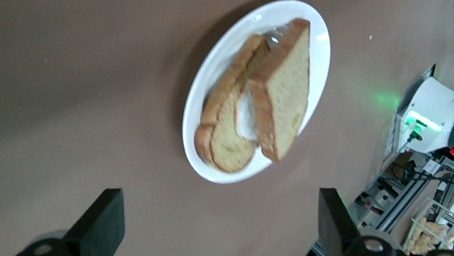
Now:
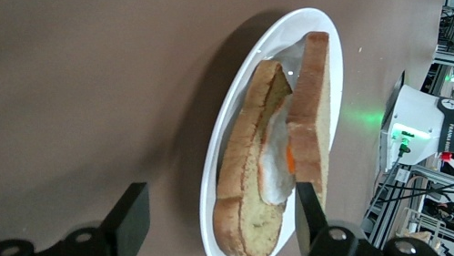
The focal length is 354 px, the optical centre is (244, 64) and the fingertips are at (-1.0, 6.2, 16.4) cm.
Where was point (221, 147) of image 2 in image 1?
[210, 90]
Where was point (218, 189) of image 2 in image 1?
[202, 117]
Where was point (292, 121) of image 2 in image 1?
[251, 79]
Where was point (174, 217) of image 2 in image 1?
[172, 129]
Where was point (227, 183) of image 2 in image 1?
[208, 113]
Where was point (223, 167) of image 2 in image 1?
[208, 102]
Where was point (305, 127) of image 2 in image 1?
[258, 84]
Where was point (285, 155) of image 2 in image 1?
[253, 103]
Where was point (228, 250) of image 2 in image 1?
[202, 157]
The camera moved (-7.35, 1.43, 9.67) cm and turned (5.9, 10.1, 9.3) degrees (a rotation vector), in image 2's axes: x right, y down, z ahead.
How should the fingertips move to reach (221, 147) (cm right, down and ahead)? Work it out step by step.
In image 1: (210, 90)
Lens distortion: small
Corrected for the turn = (210, 90) rotated by (-5.9, -10.1, -9.3) degrees = (153, 139)
Shift in x = 153 - 221 = -68 px
Pixels from centre = 153 - 244 = -91 px
Depth = (focal length * move right - pixels from centre * move ahead) / shift = (354 * (-7.35) - (-91) * 9.67) / (-68) = (-2601.9 - (-879.97)) / (-68) = -1721.93 / (-68) = 25.3 cm
Right of the camera = (x - centre x) * depth / focal length = (221 - 244) * 25.3 / 354 = -1.6 cm
Down from the camera = (y - centre y) * depth / focal length = (147 - 64) * 25.3 / 354 = 5.9 cm
Offset = (right, down, depth) - fingertips = (-1.6, 5.9, 25.3) - (-1.0, 6.2, 16.4) = (-0.6, -0.3, 8.9) cm
Is that point where the fingertips would close? no
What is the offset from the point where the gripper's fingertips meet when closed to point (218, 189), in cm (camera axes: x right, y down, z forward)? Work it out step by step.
In image 1: (202, 117)
Lens distortion: small
Corrected for the turn = (202, 117) rotated by (-5.9, -10.1, -9.3) degrees = (148, 169)
Shift in x = 148 - 218 = -70 px
Pixels from centre = 148 - 244 = -96 px
Depth = (focal length * move right - pixels from centre * move ahead) / shift = (354 * (-7.35) - (-96) * 9.67) / (-70) = (-2601.9 - (-928.32)) / (-70) = -1673.58 / (-70) = 23.9 cm
Right of the camera = (x - centre x) * depth / focal length = (218 - 244) * 23.9 / 354 = -1.8 cm
Down from the camera = (y - centre y) * depth / focal length = (189 - 64) * 23.9 / 354 = 8.4 cm
Offset = (right, down, depth) - fingertips = (-1.8, 8.4, 23.9) - (-1.0, 6.2, 16.4) = (-0.8, 2.2, 7.5) cm
Is that point where the fingertips would close? no
